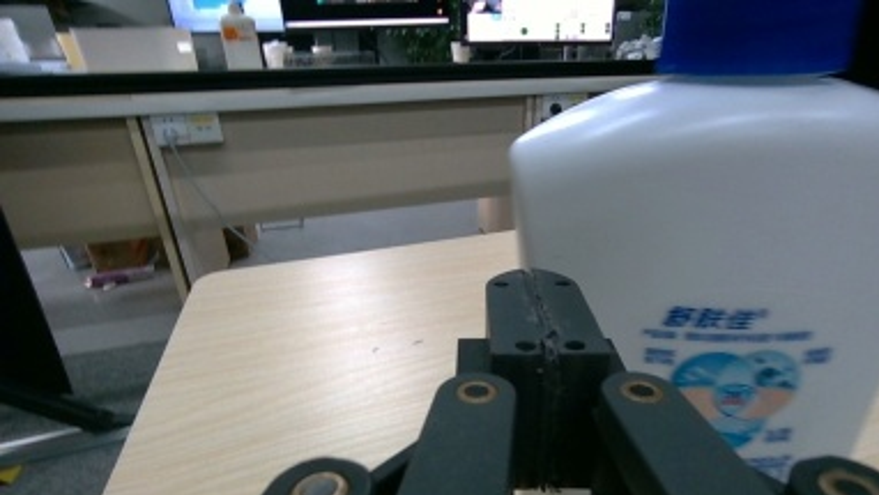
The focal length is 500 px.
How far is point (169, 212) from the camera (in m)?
1.453
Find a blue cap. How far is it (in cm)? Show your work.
Position in the image: (730, 37)
Endpoints: (663, 37), (854, 37)
Apparent size = 854 - 663 = 191 px
Physical size ~ 4.2 cm
Distance from the camera = focal length * physical size / apparent size = 500 * 4.2 / 191 = 11.0 cm
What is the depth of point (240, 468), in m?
0.273
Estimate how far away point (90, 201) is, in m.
1.382
